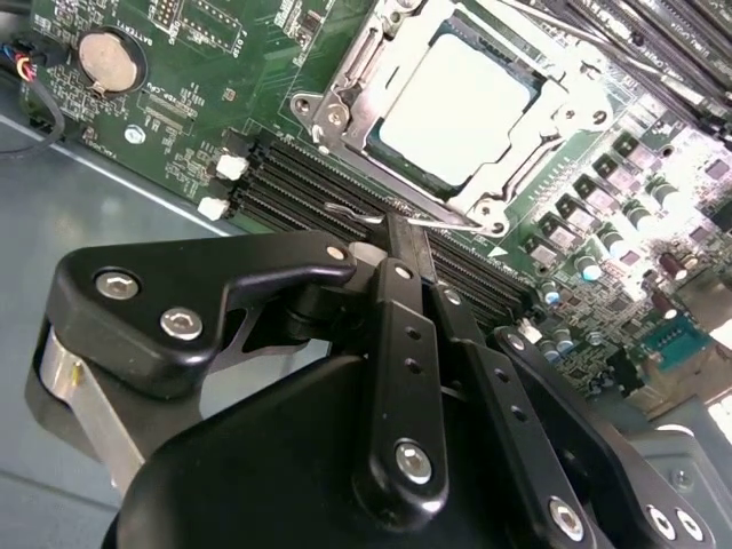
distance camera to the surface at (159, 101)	0.17 meters
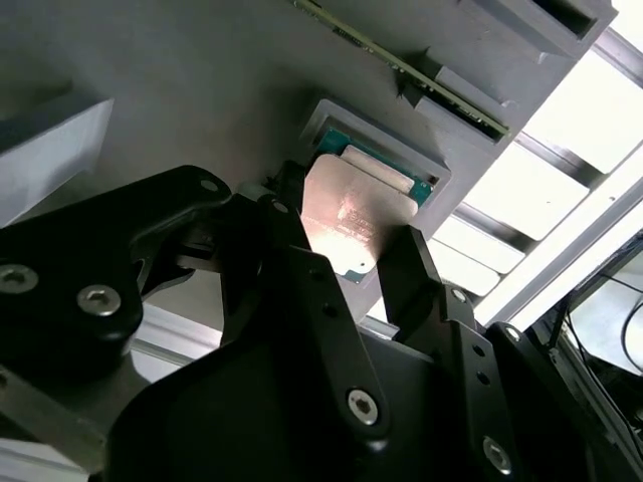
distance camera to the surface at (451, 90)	0.12 meters
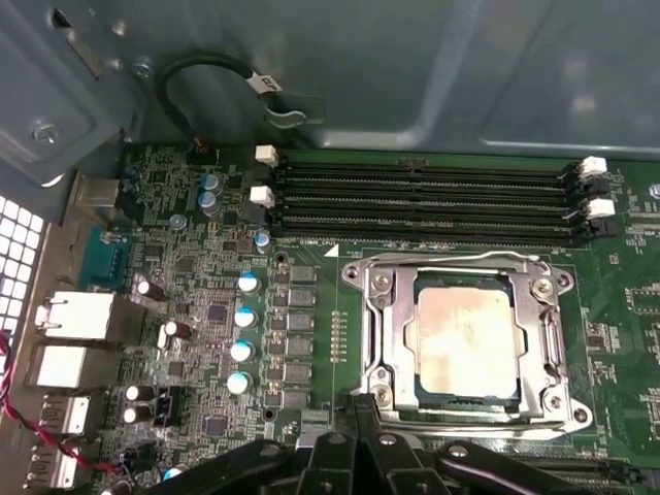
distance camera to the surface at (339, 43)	0.14 meters
